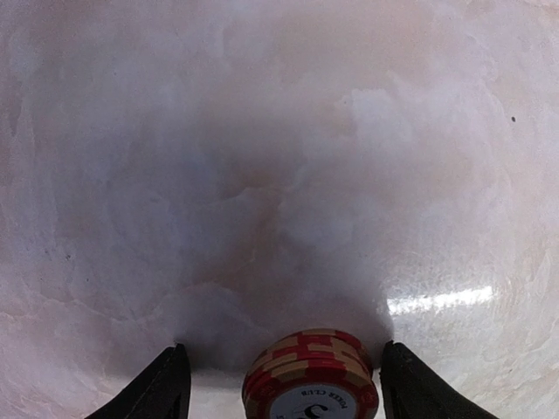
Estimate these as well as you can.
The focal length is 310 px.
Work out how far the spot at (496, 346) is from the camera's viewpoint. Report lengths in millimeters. Approx. 97 mm
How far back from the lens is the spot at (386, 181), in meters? Approx. 0.084 m
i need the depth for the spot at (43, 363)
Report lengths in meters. Approx. 0.099 m
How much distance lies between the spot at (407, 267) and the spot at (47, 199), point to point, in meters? Approx. 0.121 m
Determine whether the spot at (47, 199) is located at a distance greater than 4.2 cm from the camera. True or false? True
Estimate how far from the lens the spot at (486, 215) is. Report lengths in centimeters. Approx. 8.6 cm
